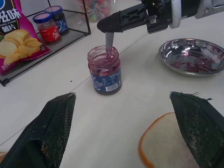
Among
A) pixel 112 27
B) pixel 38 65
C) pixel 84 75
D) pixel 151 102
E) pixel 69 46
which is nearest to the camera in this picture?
pixel 112 27

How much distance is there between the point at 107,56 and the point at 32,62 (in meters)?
0.258

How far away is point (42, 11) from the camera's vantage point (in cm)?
53.4

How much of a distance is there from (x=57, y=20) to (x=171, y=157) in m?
0.482

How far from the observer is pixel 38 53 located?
1.281 feet

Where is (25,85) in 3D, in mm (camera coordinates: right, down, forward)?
(-199, 2, 319)

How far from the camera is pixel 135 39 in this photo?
42.1 cm

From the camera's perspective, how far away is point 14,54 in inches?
13.02

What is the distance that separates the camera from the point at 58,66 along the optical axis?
36.1 centimetres

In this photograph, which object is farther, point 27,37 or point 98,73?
point 27,37

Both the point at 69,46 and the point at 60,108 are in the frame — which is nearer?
the point at 60,108

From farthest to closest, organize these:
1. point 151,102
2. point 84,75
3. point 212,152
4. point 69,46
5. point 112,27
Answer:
point 69,46 > point 84,75 > point 151,102 > point 112,27 > point 212,152

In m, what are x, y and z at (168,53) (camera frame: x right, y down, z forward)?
(0.134, -0.073, 0.329)

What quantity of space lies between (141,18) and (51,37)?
334 millimetres

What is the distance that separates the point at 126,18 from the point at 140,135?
173mm

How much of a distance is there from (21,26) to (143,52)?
0.303m

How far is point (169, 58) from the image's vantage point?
1.059 feet

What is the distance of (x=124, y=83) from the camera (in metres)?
0.290

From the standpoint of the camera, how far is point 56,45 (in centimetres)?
44.0

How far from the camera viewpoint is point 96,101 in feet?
0.862

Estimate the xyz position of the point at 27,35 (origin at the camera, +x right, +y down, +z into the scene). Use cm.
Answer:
(-20.7, -12.2, 33.8)

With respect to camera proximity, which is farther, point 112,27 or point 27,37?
point 27,37

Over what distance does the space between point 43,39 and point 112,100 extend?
0.341 metres
